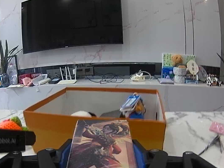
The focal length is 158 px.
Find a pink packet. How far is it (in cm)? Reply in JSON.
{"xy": [221, 128], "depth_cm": 40.0}
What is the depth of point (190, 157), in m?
0.082
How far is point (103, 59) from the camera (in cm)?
169.1
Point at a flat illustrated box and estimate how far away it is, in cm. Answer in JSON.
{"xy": [103, 150], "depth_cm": 12.1}
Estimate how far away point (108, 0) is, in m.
1.348
